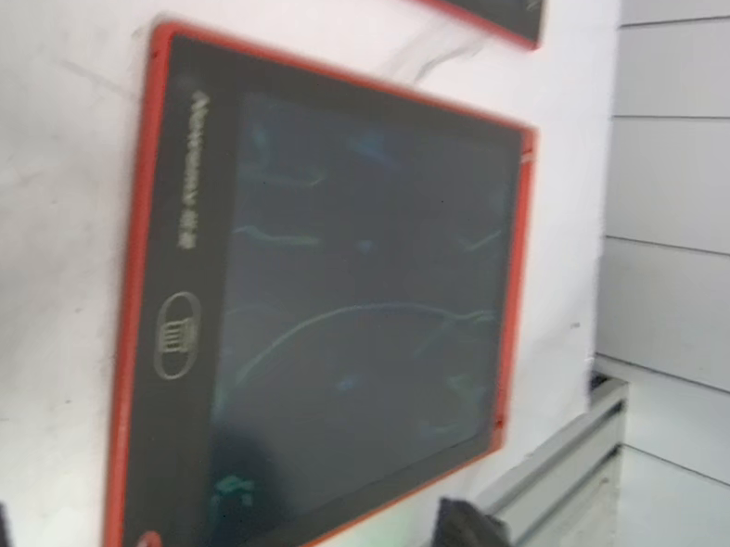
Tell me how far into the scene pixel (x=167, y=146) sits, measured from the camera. 14.0 cm
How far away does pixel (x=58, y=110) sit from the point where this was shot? 11.5 cm
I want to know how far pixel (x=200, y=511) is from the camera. 17.3 cm
